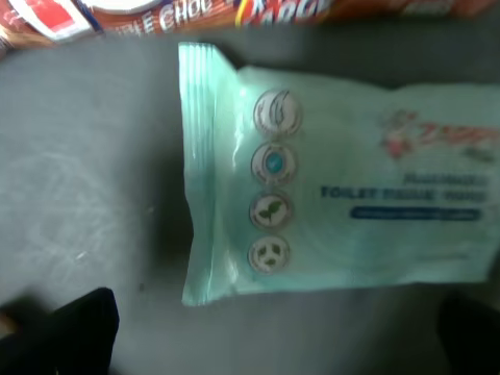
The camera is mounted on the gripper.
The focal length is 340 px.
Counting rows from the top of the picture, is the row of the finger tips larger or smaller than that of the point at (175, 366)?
The row number is smaller for the finger tips.
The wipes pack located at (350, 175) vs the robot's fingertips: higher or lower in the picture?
The wipes pack located at (350, 175) is higher in the picture.
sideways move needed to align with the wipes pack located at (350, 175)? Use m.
For the wipes pack located at (350, 175): 0.025 meters to the right.
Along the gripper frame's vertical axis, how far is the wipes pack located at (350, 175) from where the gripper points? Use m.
The gripper's vertical error to the wipes pack located at (350, 175), expressed in its own frame, is 0.028 meters up.
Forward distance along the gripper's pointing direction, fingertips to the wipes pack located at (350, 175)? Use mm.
Roughly 29 millimeters.
